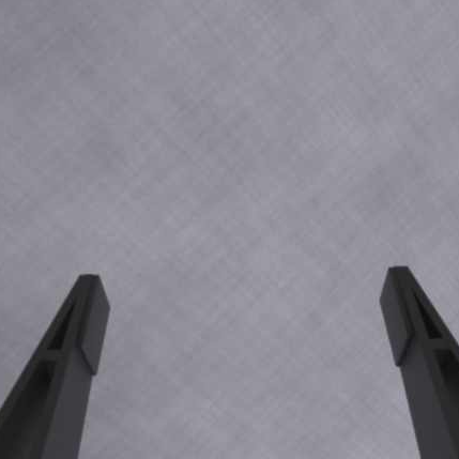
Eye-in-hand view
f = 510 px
Operator: Does the hand's line of travel pass point column 453, row 140 at a distance of 5 centimeters or less?
Robot: no
Operator: Quick check: fingertips to point column 453, row 140, along the approach axis, how far? [centimetres]
Robot: Something like 7.8 centimeters.
